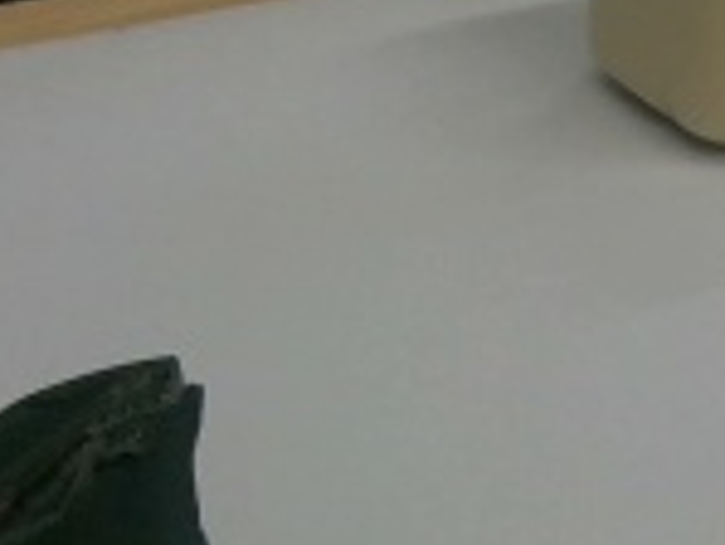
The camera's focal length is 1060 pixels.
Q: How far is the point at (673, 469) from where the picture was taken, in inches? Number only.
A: 8.1
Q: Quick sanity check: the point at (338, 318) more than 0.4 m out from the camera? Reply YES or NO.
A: NO
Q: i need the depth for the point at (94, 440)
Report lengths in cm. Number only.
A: 8.0
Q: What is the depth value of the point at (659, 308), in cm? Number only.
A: 24.7
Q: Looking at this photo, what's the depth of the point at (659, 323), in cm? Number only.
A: 24.2
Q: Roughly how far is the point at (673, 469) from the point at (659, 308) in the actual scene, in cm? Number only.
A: 5.3
